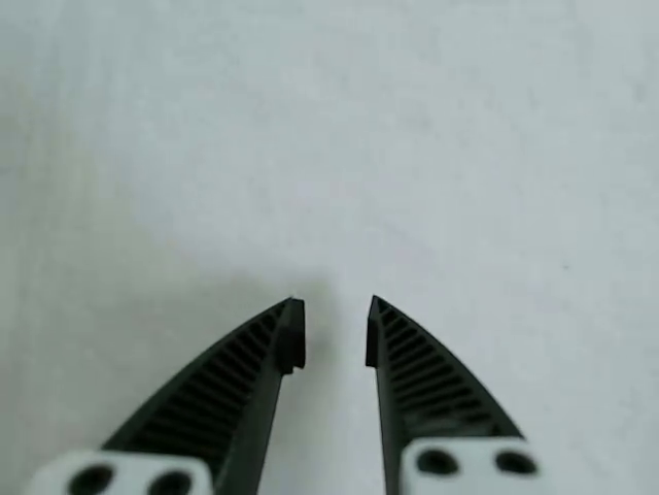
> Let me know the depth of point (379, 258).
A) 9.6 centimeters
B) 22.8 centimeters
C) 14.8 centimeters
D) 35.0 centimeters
C
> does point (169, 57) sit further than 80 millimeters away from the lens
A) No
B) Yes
B
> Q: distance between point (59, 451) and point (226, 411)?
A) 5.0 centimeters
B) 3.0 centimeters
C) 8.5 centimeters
C
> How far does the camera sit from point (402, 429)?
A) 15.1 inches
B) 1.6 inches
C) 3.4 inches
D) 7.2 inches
C
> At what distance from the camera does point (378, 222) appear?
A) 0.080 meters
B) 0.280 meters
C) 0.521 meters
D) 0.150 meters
D
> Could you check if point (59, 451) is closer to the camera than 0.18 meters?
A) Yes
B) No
A
